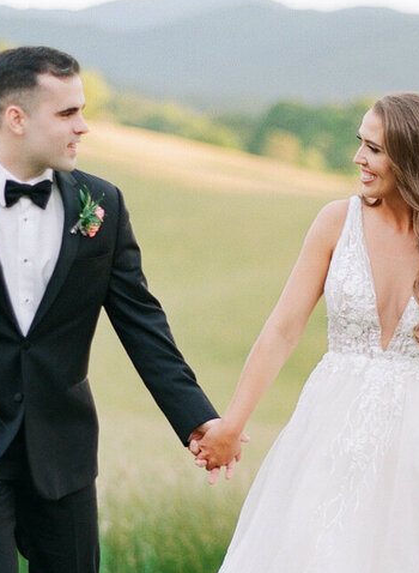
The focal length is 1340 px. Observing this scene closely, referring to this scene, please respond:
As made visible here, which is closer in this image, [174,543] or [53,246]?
[53,246]

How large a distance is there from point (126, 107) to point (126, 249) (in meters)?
62.8

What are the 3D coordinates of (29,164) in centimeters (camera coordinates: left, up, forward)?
(58, 39, 435)

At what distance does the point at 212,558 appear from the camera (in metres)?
8.56

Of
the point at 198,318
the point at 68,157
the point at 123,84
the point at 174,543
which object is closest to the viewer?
the point at 68,157

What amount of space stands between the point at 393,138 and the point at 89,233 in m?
1.06

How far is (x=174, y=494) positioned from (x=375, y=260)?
4.68 metres

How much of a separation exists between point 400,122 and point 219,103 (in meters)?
65.2

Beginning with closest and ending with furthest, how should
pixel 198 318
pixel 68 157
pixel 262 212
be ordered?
pixel 68 157 < pixel 198 318 < pixel 262 212

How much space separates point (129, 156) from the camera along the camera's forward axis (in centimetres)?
3881

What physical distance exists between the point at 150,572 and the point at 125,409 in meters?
12.0

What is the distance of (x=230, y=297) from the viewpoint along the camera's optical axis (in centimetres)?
2536

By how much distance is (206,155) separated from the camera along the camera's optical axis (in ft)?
155

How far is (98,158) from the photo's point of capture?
121ft

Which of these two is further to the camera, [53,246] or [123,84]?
[123,84]

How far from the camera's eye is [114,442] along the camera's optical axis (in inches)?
456

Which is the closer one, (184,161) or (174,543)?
(174,543)

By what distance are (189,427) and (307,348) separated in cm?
1846

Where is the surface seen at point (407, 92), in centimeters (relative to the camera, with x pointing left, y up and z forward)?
(-67, 65, 450)

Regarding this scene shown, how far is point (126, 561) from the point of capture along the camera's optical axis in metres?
8.75

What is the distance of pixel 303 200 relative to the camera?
33306mm

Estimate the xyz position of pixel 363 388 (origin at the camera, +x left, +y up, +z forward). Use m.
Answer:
(-0.52, -0.35, 4.48)

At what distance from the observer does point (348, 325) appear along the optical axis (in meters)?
4.56
